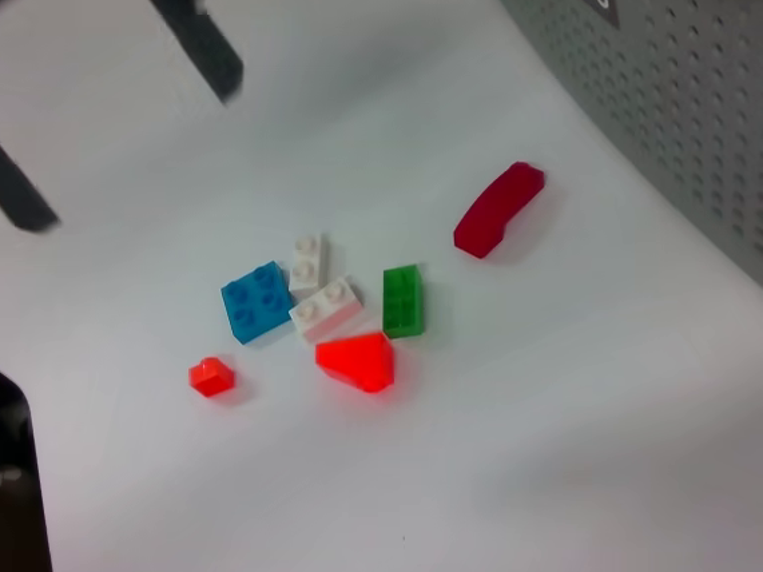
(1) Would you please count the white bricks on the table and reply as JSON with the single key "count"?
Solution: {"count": 2}
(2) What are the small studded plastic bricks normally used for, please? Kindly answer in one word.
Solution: Building
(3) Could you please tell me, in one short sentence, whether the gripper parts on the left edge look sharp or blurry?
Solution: The dark gripper parts on the left look blurry.
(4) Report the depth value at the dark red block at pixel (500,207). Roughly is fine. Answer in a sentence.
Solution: The distance between the lens and the dark red block at pixel (500,207) is 14 inches.
